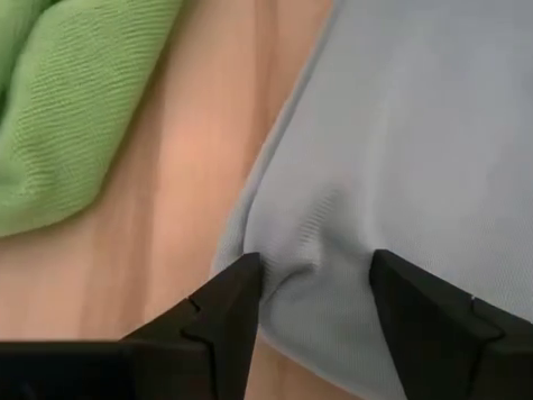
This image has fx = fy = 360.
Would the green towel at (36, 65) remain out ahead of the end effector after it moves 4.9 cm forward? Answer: no
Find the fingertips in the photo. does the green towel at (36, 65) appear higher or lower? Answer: higher
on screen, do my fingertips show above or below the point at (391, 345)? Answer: above
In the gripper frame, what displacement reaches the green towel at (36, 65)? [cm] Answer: 8.9 to the left, then 5.7 up, then 2.8 forward
